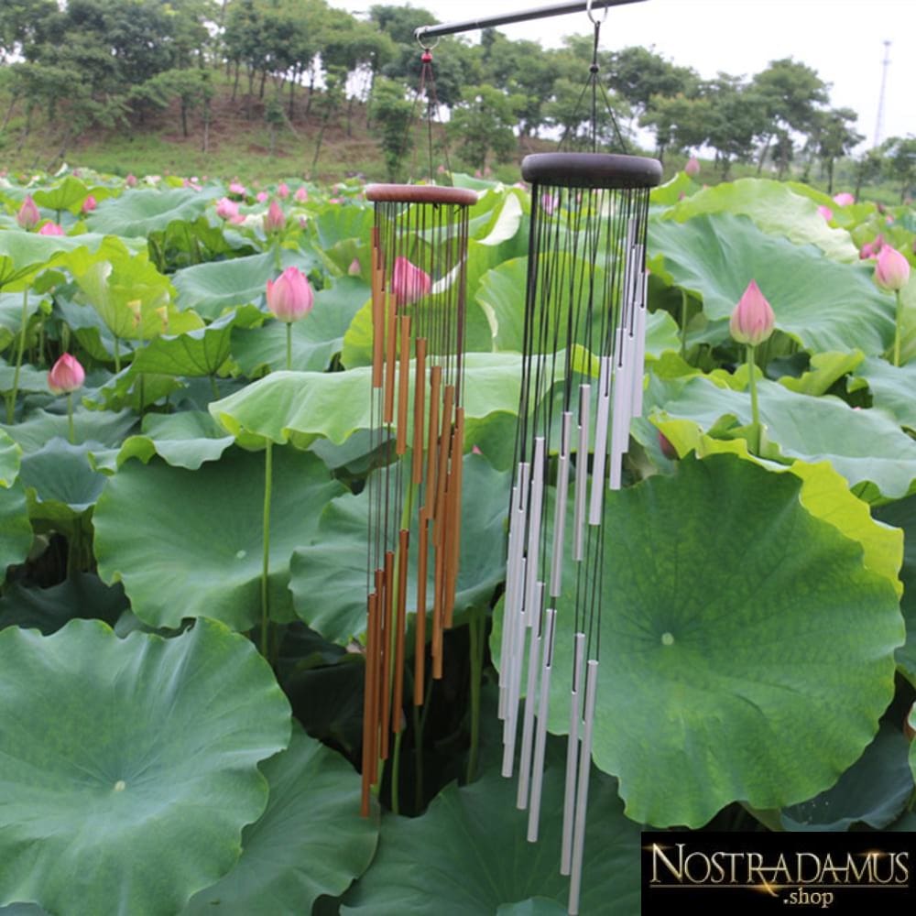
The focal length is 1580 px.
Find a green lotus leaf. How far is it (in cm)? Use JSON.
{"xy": [730, 644], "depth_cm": 173.3}
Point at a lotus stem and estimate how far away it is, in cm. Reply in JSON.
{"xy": [267, 550], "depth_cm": 195.4}
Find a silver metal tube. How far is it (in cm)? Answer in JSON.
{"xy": [572, 756], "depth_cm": 150.0}
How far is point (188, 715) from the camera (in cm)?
175.6
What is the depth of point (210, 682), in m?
1.77
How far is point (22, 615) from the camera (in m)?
2.20
